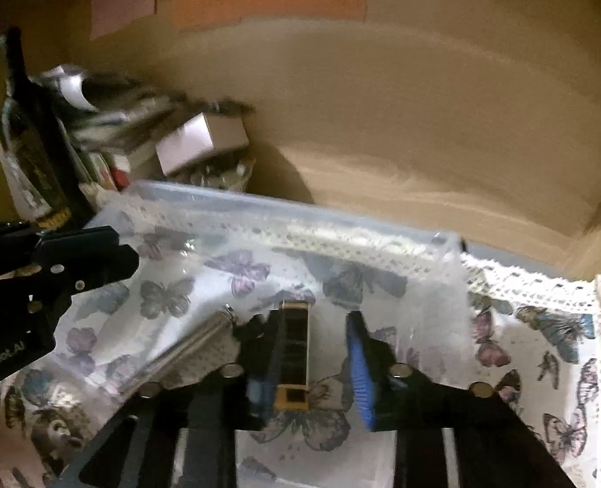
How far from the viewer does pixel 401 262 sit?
22.7cm

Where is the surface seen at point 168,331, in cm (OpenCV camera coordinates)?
(-10.1, 6.5, 18.0)

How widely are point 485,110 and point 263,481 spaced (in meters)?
0.331

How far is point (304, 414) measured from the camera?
142 mm

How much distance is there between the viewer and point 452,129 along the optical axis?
0.686 ft

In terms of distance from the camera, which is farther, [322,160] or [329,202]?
[329,202]

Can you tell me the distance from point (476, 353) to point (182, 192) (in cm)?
25.6

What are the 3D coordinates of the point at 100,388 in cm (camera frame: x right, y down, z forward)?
(-15.1, 10.4, 13.9)

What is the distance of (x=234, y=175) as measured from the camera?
25.4cm

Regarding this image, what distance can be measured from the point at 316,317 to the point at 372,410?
13.2cm

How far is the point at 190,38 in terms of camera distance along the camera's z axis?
216 millimetres

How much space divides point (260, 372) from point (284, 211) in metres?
0.121

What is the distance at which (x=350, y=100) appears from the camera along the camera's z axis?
0.745 feet

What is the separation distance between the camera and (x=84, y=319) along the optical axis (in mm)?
177

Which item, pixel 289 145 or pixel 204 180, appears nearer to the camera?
pixel 204 180

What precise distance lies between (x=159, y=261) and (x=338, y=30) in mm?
267

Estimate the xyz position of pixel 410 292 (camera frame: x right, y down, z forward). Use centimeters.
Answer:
(9.0, 4.0, 20.8)

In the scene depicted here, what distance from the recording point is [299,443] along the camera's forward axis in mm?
129

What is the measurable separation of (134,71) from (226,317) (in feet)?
1.107

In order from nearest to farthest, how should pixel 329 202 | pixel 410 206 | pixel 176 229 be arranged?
pixel 176 229, pixel 410 206, pixel 329 202

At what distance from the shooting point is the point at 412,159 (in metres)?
0.245

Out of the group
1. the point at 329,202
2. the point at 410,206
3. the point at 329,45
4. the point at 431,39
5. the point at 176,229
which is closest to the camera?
the point at 431,39

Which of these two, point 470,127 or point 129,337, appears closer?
point 129,337
